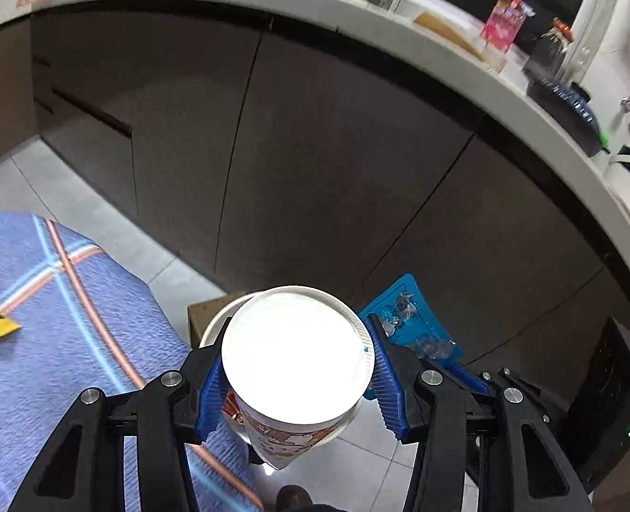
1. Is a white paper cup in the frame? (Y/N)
Y.
